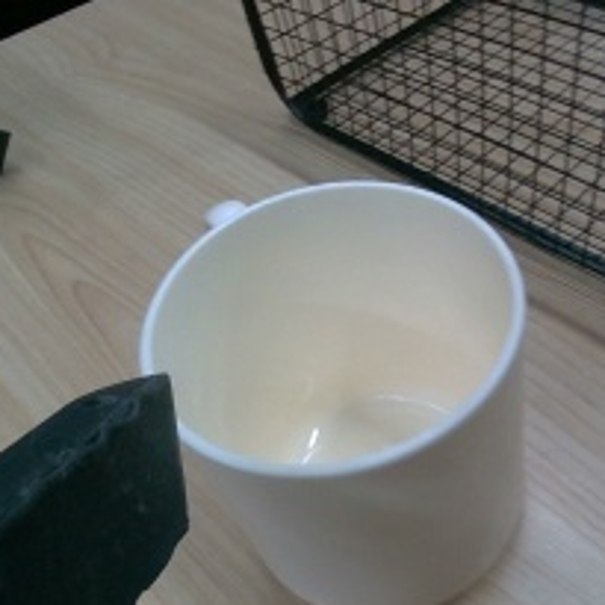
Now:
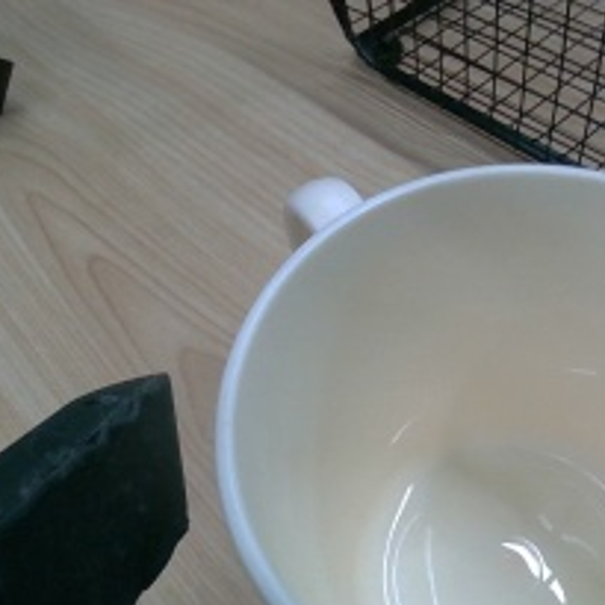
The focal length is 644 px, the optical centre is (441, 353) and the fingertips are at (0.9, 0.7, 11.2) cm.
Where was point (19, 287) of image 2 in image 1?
[18, 308]
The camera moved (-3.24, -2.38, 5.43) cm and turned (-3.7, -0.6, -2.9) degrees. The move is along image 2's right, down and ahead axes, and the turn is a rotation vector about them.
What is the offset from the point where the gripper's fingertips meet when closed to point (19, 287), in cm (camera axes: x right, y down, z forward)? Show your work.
Match in image 1: (18, 308)
Lens distortion: small
Without the rotation = (18, 308) rotated by (3.7, 0.6, 2.9) degrees = (28, 245)
Disparity in y = 245 - 287 = -42 px
Pixels from centre = 245 - 353 = -108 px
Depth = (focal length * move down - pixels from centre * move ahead) / disparity = (644 * (-2.38) - (-108) * 5.43) / (-42) = (-1532.72 - (-586.44)) / (-42) = -946.28 / (-42) = 22.5 cm
Right of the camera: about -14.9 cm
Down from the camera: about -2.3 cm
From the fingertips = (right, down, depth) - fingertips = (-14.9, -2.3, 22.5) - (0.9, 0.7, 11.2) = (-15.8, -3.0, 11.3) cm
Is that point where the fingertips would close? no
